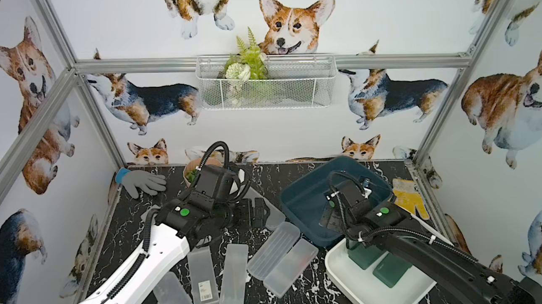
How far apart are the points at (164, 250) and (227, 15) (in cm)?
69.6
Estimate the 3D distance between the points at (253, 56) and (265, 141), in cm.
42.8
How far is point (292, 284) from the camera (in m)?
0.914
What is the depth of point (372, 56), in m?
0.964
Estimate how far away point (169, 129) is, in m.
1.149
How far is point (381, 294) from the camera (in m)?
0.910
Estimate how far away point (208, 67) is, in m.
0.932
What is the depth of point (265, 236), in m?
1.030
